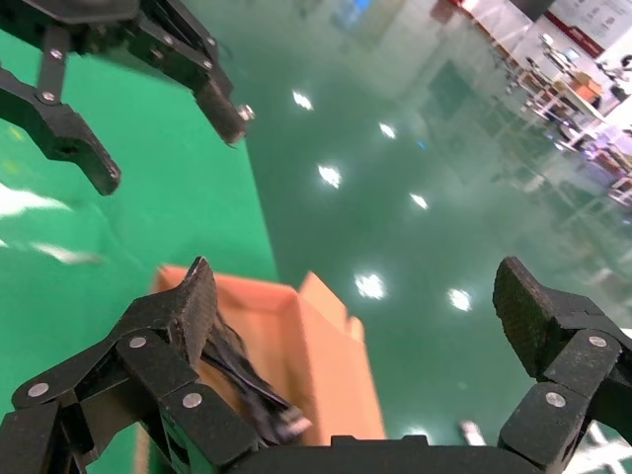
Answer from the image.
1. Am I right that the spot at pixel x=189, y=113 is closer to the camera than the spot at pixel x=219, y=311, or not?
No.
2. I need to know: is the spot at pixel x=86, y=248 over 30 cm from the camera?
Yes.
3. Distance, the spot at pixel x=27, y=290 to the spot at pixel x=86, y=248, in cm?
8.1 cm.
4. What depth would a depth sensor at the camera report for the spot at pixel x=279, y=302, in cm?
58.5 cm.
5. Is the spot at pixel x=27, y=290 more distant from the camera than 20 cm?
Yes.
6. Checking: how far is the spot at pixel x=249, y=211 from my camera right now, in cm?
69.8 cm.
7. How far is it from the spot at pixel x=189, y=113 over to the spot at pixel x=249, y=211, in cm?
22.9 cm.
